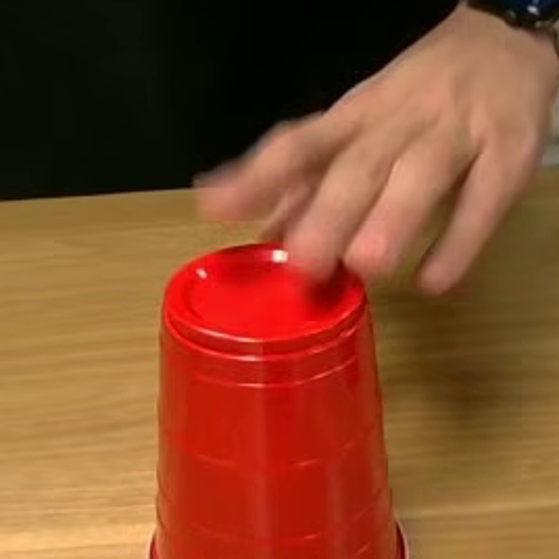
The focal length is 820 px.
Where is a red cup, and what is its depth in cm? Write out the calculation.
Position in the image: (280, 551)
Edge pixels: (159, 451), (384, 451)
Size in pixels = 384 − 159 = 225 px
Actual size ≈ 7.2 cm
Depth = focal length × actual size / size in pixels = 820 × 7.2 / 225 = 26.2 cm
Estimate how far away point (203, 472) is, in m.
0.24
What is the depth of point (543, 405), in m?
0.38
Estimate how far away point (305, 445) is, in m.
0.24
